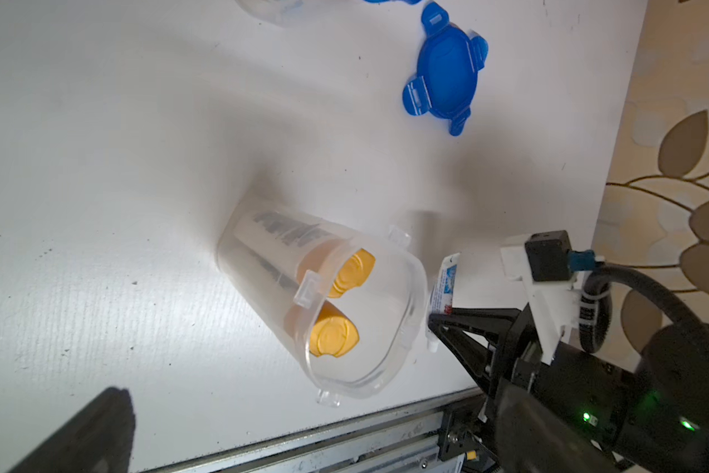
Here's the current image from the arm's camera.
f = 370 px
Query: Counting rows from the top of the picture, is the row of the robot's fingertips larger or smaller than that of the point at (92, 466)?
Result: Smaller.
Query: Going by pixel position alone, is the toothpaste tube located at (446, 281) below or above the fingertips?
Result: Above.
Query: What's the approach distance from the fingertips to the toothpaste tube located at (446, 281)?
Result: 27.6 centimeters.
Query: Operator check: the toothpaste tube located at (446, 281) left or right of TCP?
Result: Right.
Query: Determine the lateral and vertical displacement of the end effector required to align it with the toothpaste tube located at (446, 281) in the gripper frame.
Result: Right 15.1 centimeters / down 18.6 centimeters.
